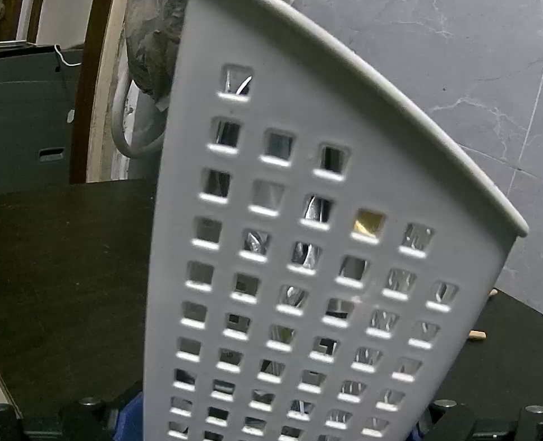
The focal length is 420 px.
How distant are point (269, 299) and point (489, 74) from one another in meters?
0.47

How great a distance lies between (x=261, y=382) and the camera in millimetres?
88

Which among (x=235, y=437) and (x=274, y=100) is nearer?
(x=274, y=100)

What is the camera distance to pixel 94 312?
23.9cm

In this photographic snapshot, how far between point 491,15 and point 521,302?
1.137 feet

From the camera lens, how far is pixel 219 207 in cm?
7.6

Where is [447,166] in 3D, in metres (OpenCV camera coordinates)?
(0.030, -0.010, 0.067)

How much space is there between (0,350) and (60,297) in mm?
62

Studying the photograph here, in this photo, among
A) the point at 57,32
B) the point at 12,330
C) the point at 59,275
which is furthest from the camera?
the point at 57,32

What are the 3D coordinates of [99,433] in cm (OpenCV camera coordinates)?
(-3.5, 4.2, 7.2)

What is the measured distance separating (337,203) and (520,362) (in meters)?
0.32

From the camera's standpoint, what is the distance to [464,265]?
7.3 cm

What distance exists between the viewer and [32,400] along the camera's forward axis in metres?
0.16

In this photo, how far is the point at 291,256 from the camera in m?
0.08

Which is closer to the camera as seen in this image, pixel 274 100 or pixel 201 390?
pixel 274 100

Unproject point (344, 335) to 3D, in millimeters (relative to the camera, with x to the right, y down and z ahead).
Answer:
(15, 23, 82)

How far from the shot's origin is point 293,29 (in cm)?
6.3

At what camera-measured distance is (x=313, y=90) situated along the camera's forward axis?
66 mm

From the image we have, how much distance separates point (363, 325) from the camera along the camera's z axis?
0.08 meters

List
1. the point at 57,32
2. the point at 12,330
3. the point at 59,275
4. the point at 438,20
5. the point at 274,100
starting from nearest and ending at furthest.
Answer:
the point at 274,100, the point at 12,330, the point at 59,275, the point at 438,20, the point at 57,32

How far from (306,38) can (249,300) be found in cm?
5.0

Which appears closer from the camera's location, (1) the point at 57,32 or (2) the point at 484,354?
(2) the point at 484,354

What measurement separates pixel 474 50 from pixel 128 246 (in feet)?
1.45
